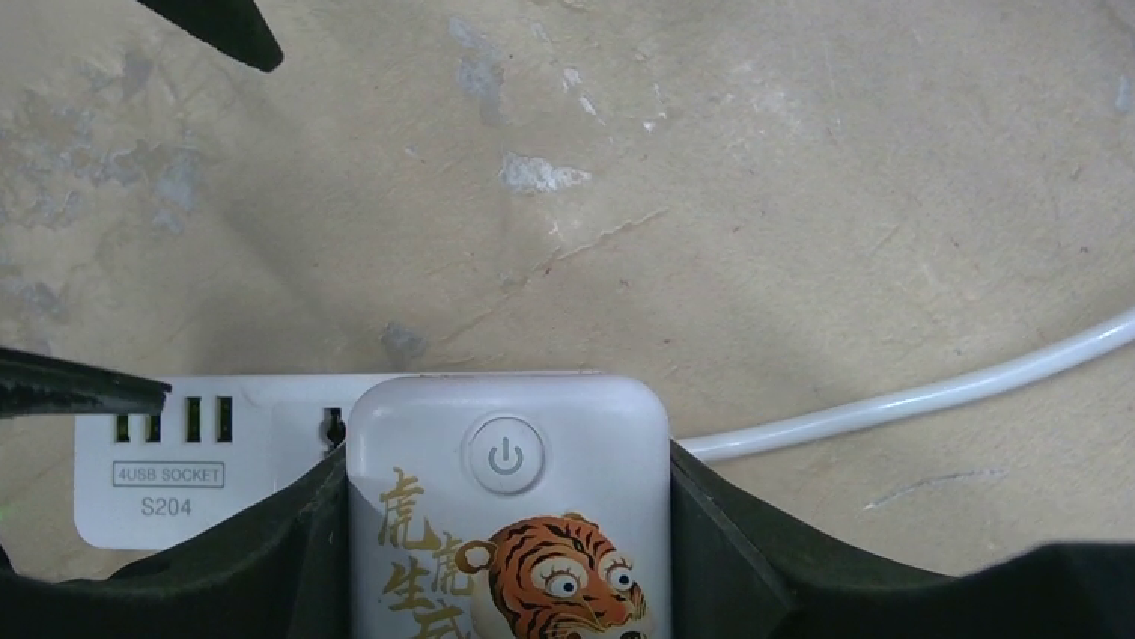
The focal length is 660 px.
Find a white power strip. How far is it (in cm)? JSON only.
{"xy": [175, 467], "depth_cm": 18.2}
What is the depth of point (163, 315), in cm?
24.1
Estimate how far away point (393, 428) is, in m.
0.112
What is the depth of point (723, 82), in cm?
19.5
